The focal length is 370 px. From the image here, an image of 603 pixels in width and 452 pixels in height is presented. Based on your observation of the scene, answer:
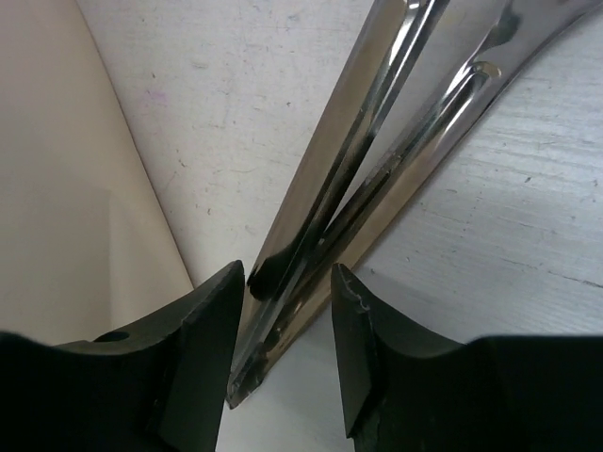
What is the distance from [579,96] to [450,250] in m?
0.066

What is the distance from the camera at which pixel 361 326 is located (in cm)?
8.6

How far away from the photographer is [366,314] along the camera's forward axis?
0.304 feet

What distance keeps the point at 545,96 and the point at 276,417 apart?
183mm

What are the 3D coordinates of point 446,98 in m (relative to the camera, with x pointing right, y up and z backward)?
(0.055, 0.051, -0.140)

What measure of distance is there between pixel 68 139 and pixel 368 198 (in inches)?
5.90

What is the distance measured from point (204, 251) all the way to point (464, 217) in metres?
0.134

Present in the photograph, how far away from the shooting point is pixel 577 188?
0.122 m

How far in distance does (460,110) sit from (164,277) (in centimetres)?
15.7

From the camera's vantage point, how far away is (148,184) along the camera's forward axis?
216 millimetres

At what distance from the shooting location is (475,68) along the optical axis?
0.441 ft

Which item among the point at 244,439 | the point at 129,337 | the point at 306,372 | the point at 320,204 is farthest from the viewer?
the point at 244,439

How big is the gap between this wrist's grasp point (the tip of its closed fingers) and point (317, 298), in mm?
27

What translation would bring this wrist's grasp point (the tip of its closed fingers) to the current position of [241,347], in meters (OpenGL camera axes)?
(-0.021, -0.037, -0.020)

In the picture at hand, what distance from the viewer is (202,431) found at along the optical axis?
0.293ft

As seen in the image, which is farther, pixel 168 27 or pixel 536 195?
pixel 168 27

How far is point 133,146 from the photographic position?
22.1 cm

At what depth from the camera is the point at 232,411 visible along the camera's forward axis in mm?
204

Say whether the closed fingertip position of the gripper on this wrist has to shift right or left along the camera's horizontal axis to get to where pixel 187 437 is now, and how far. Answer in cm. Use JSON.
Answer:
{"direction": "left", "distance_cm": 1.9}

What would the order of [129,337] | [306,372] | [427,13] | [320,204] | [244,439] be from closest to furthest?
1. [129,337]
2. [427,13]
3. [320,204]
4. [306,372]
5. [244,439]

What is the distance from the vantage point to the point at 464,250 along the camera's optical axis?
14.1 centimetres

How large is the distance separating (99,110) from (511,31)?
0.208m

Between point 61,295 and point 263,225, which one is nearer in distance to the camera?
point 61,295

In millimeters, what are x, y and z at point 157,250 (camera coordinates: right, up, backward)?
(-76, -10, -195)

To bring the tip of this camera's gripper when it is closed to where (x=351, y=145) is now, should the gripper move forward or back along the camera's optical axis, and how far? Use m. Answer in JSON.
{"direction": "back", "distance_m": 0.025}

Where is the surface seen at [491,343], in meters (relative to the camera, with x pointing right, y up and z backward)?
(0.018, -0.010, -0.034)

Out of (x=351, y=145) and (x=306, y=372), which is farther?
(x=306, y=372)
